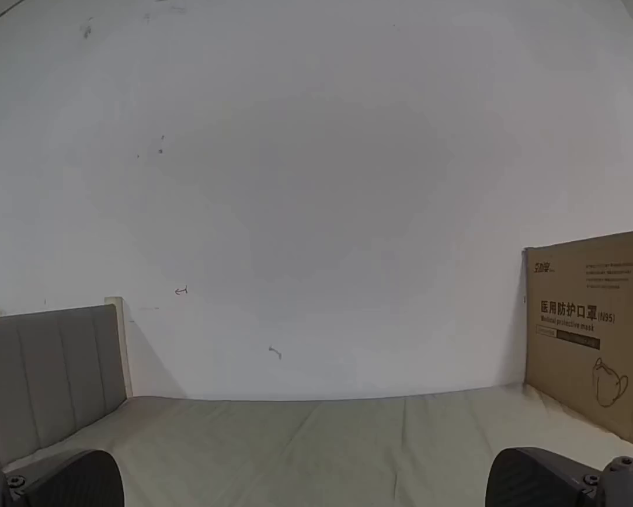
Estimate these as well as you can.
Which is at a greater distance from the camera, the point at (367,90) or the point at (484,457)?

The point at (367,90) is deeper.

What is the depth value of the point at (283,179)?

That's 112.4 centimetres.

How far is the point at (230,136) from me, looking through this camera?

The depth is 114.6 centimetres.

